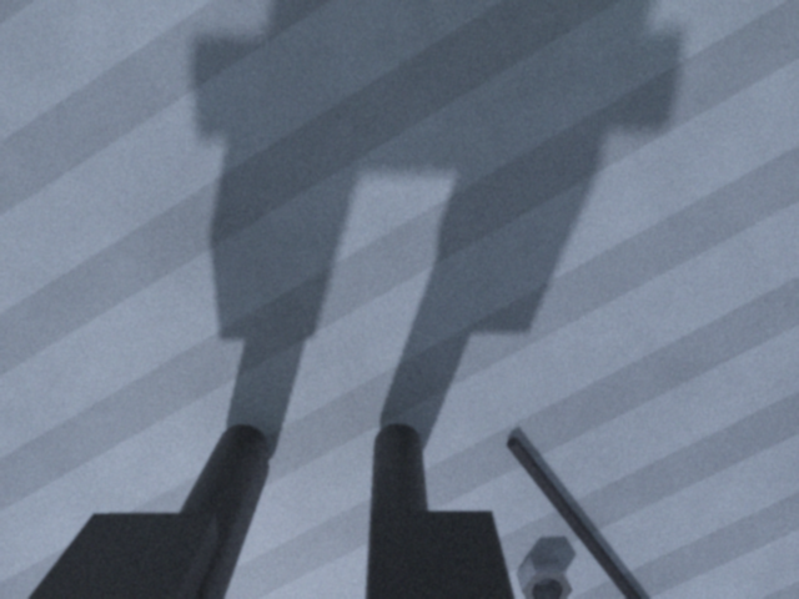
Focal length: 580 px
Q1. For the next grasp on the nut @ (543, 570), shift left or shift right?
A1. Right, I think.

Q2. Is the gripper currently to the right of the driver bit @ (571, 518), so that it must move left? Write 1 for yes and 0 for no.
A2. 0

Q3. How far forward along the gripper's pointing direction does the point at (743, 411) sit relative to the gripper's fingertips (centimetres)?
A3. 0.5 cm from the fingertips.

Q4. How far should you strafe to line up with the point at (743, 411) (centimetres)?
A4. 11.3 cm to the right to line up with the point at (743, 411).

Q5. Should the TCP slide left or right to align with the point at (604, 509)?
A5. For the point at (604, 509), it's right.

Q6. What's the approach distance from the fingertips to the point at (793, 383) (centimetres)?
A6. It's 0.5 cm.

